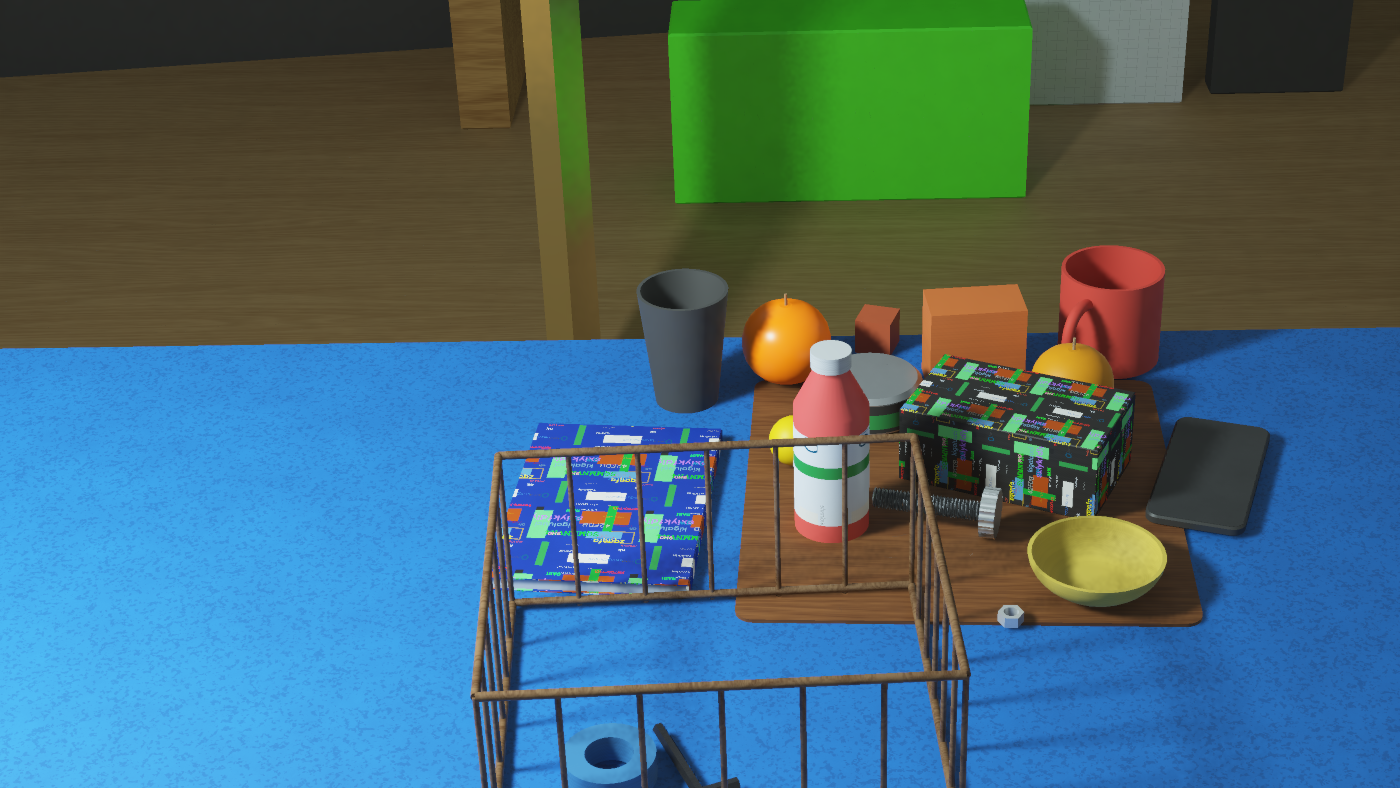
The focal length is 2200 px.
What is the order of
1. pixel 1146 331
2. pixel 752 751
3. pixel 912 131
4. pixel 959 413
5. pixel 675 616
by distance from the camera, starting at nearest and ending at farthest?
1. pixel 752 751
2. pixel 675 616
3. pixel 959 413
4. pixel 1146 331
5. pixel 912 131

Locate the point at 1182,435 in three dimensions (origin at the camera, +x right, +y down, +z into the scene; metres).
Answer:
(0.383, 0.033, 1.745)

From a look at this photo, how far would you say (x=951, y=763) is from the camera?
1379 millimetres

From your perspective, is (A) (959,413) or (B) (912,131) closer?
(A) (959,413)

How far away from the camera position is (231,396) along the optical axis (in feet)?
6.152

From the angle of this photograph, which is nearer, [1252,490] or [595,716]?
[595,716]

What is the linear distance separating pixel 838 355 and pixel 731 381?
0.291 m

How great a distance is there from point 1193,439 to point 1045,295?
1.851m

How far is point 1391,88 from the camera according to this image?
14.007 ft

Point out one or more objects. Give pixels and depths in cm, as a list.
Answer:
- bottle (821,466): 161.2 cm
- block (974,325): 179.7 cm

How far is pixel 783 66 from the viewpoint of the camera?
12.414 feet

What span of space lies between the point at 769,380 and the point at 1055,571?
0.346 meters

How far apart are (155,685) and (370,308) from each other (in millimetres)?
2124

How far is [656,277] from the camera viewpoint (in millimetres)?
1820

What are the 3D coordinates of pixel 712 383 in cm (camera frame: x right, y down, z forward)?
(1.0, -0.9, 181.8)

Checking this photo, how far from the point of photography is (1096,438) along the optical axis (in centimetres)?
164.0

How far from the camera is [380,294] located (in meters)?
3.658

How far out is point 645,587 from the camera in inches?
62.20
